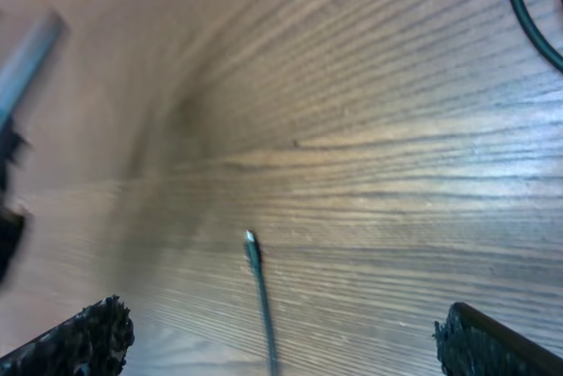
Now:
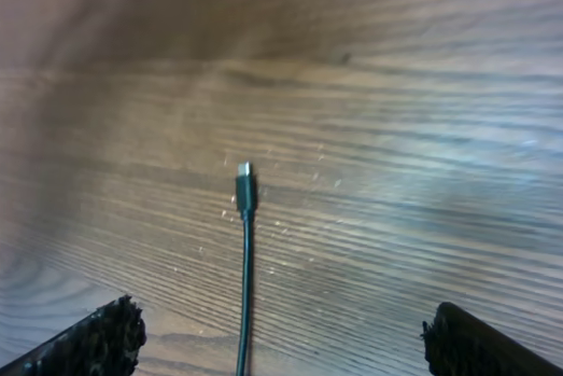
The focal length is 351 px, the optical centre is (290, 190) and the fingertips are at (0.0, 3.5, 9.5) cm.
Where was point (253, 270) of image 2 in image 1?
[269, 309]
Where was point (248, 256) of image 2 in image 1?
[262, 299]
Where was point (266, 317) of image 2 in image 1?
[284, 342]
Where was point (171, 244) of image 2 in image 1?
[216, 295]
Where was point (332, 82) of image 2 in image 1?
[291, 162]
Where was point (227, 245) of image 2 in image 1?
[250, 292]
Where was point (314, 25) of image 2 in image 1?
[271, 122]
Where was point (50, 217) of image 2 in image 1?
[142, 285]
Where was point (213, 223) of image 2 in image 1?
[238, 277]
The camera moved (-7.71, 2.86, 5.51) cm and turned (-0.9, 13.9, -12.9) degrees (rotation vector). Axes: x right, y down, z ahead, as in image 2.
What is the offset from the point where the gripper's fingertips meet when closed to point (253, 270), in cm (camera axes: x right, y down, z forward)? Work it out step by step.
Same point in image 1: (269, 309)
Lens distortion: small
Corrected for the turn = (269, 309) rotated by (0.9, -13.9, 12.9) degrees = (154, 291)
Parallax in x = 154 - 253 = -99 px
Pixels from centre = 154 - 290 = -136 px
Depth = (focal length * move right - pixels from centre * move ahead) / parallax = (351 * (-7.71) - (-136) * 5.51) / (-99) = (-2706.21 - (-749.36)) / (-99) = -1956.85 / (-99) = 19.8 cm
Right of the camera = (x - centre x) * depth / focal length = (253 - 290) * 19.8 / 351 = -2.1 cm
Down from the camera = (y - centre y) * depth / focal length = (270 - 190) * 19.8 / 351 = 4.5 cm
From the fingertips = (right, down, depth) - fingertips = (-2.1, 4.5, 19.8) - (0.0, 3.5, 9.5) = (-2.1, 1.0, 10.3) cm
Between the fingers? no
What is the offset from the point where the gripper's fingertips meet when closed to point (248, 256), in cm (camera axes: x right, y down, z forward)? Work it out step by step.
Same point in image 1: (262, 299)
Lens distortion: small
Corrected for the turn = (262, 299) rotated by (0.9, -13.9, 12.9) degrees = (149, 280)
Parallax in x = 149 - 248 = -99 px
Pixels from centre = 149 - 290 = -141 px
Depth = (focal length * move right - pixels from centre * move ahead) / parallax = (351 * (-7.71) - (-141) * 5.51) / (-99) = (-2706.21 - (-776.91)) / (-99) = -1929.3 / (-99) = 19.5 cm
Right of the camera = (x - centre x) * depth / focal length = (248 - 290) * 19.5 / 351 = -2.3 cm
Down from the camera = (y - centre y) * depth / focal length = (256 - 190) * 19.5 / 351 = 3.7 cm
From the fingertips = (right, down, depth) - fingertips = (-2.3, 3.7, 19.5) - (0.0, 3.5, 9.5) = (-2.3, 0.2, 10.0) cm
Between the fingers? no
